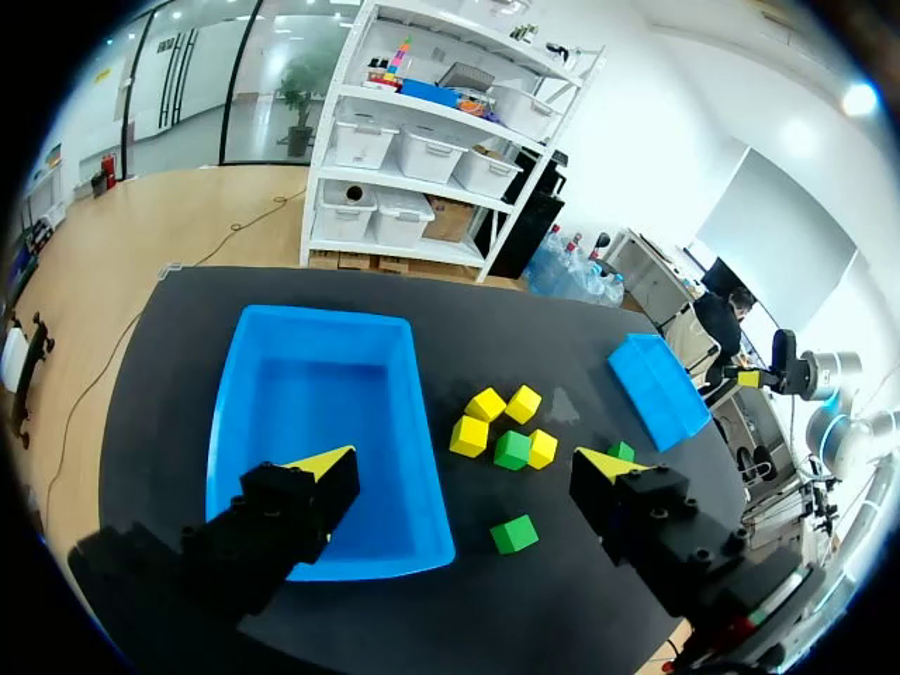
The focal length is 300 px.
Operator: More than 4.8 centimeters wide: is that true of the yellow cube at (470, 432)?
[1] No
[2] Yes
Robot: [1]
